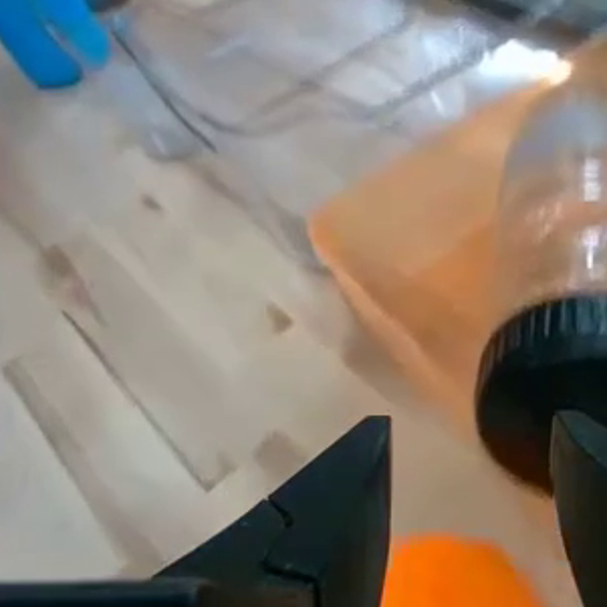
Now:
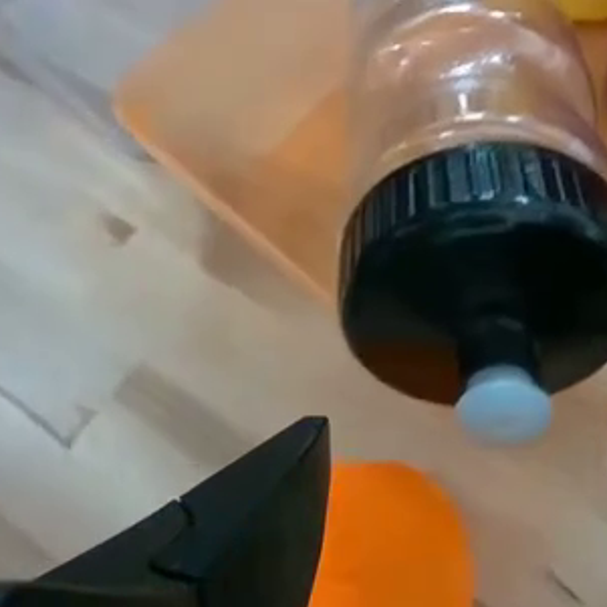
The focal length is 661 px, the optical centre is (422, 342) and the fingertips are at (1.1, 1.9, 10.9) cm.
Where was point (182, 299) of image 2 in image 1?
[322, 384]
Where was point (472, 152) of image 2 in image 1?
[596, 301]
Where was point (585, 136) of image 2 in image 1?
out of view
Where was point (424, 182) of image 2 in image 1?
[557, 317]
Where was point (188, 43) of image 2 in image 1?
[374, 188]
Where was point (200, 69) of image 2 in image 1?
[378, 208]
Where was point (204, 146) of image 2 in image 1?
[370, 266]
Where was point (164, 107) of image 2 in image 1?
[345, 234]
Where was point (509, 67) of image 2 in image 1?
out of view
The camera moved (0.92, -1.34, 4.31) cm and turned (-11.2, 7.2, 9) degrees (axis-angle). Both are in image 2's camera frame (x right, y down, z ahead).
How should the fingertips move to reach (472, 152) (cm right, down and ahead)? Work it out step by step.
Same point in image 1: (596, 301)
Lens distortion: small
With the camera's turn undone = (596, 301) rotated by (11.2, -7.2, -9) degrees = (495, 150)
Shift in x = 495 - 472 = 23 px
Pixels from centre = 495 - 422 = 73 px
Depth = (focal length * move right - pixels from centre * move ahead) / shift = (661 * 0.92 - 73 * 4.31) / 23 = (608.12 - 314.63) / 23 = 293.49 / 23 = 12.8 cm
Right of the camera = (x - centre x) * depth / focal length = (472 - 422) * 12.8 / 661 = 1.0 cm
Down from the camera = (y - centre y) * depth / focal length = (152 - 342) * 12.8 / 661 = -3.7 cm
From the fingertips = (right, down, depth) - fingertips = (1.0, -3.7, 12.8) - (1.1, 1.9, 10.9) = (-0.1, -5.6, 1.9) cm
Between the fingers? no
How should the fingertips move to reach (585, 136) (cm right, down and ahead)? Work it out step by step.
Same point in image 1: out of view, so can't triangulate
Depth ≈ 14.4 cm
Right of the camera = (x - centre x) * depth / focal length = (585 - 422) * 14.4 / 661 = 3.6 cm
Down from the camera = (y - centre y) * depth / focal length = (136 - 342) * 14.4 / 661 = -4.5 cm
From the fingertips = (right, down, depth) - fingertips = (3.6, -4.5, 14.4) - (1.1, 1.9, 10.9) = (2.5, -6.4, 3.5) cm
Between the fingers? no
